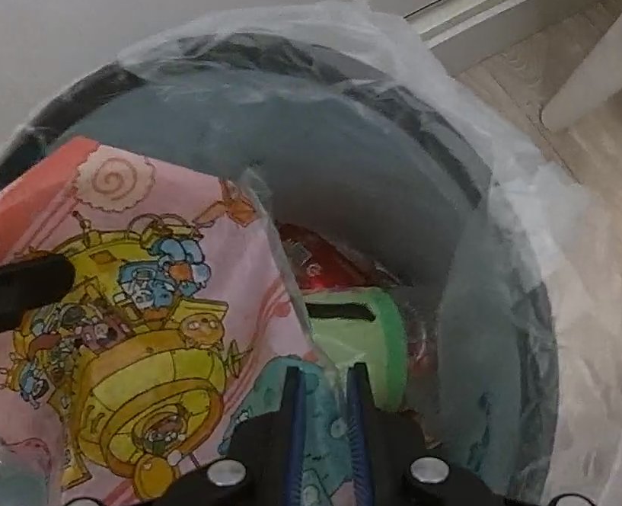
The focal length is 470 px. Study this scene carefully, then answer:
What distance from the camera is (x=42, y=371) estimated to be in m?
0.128

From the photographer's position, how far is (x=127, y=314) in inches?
5.20

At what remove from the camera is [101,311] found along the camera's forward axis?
132 millimetres

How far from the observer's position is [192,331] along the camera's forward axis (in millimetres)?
131

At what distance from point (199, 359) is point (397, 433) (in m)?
0.064

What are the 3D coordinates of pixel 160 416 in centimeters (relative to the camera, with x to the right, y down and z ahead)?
(-4.2, 4.5, 12.1)

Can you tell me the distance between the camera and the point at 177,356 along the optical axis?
0.126 m

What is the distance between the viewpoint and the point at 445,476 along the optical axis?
70 mm

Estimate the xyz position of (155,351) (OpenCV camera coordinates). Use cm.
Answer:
(-4.4, 2.8, 12.5)

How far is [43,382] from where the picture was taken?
0.128 meters

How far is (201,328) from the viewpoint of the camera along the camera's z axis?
13.2 cm

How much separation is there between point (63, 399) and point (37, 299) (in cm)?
3.3
